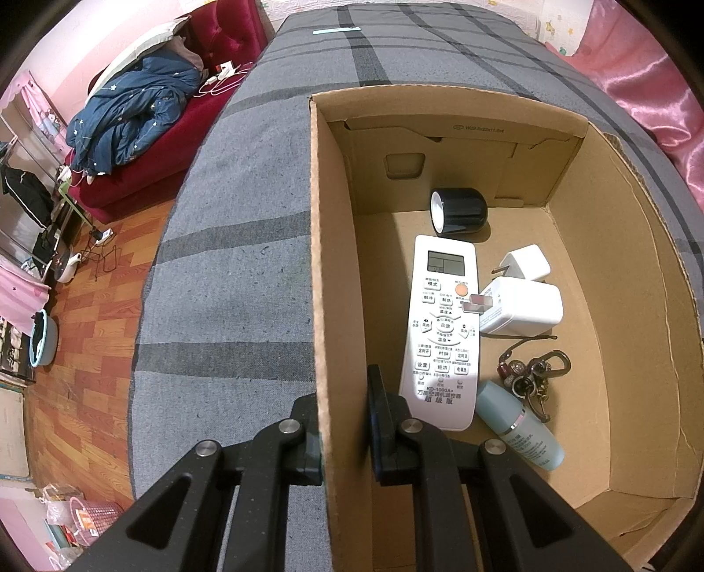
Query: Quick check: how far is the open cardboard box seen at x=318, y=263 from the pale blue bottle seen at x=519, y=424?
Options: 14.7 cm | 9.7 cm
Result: 14.7 cm
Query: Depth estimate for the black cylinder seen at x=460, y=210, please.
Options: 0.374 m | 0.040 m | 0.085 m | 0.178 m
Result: 0.178 m
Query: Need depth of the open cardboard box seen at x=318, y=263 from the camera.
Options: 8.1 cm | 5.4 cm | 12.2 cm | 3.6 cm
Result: 8.1 cm
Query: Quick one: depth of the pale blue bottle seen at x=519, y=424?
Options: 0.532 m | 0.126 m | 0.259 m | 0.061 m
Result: 0.126 m
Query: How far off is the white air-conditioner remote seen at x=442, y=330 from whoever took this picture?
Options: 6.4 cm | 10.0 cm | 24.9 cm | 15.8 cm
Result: 15.8 cm
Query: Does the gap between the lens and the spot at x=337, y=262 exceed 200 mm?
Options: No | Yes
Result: No
